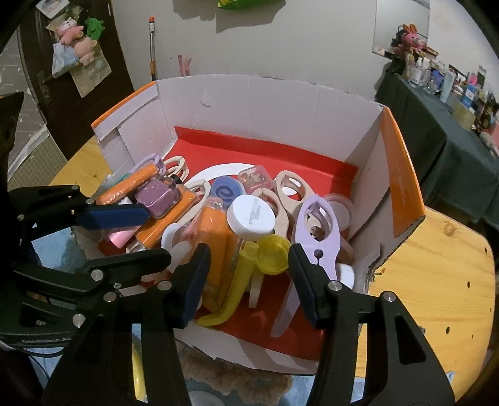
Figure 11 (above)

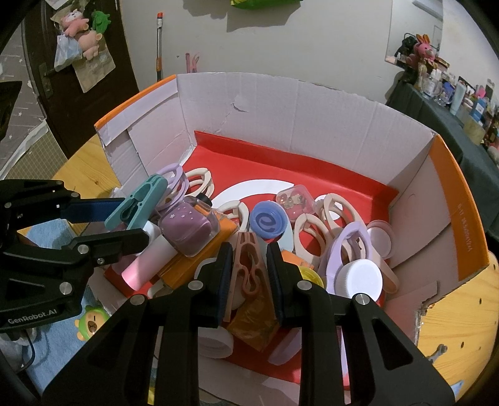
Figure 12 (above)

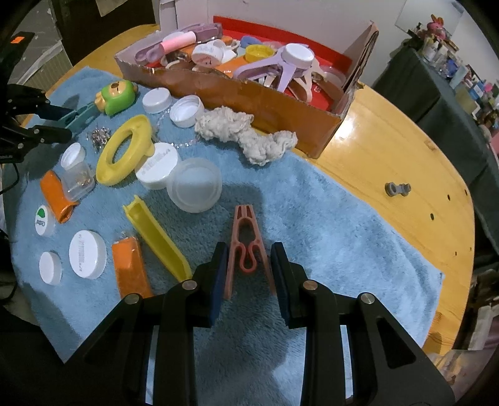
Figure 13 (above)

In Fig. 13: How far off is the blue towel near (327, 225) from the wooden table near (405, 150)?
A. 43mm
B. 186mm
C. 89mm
B
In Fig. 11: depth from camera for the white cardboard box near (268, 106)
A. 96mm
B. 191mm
B
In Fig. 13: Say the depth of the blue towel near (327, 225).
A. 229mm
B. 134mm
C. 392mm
B
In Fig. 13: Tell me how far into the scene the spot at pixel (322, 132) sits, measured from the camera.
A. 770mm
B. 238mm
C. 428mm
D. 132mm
D
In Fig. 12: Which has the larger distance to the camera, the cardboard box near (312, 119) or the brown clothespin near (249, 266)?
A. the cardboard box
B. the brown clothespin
A
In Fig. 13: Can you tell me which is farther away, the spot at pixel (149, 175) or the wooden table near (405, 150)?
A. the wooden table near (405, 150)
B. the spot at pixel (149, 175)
A
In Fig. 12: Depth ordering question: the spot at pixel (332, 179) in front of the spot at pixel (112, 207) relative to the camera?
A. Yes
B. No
B
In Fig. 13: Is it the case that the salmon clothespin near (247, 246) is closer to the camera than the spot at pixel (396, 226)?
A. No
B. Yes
B
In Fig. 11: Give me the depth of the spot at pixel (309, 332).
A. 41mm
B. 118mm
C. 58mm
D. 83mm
B
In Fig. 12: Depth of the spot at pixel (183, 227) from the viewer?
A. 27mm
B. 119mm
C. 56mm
B
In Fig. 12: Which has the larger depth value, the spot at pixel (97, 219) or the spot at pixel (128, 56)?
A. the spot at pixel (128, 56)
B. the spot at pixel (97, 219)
A
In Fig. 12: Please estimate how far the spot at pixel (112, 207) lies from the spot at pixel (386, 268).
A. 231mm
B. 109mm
A
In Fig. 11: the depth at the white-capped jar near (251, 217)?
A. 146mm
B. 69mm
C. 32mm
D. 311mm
A
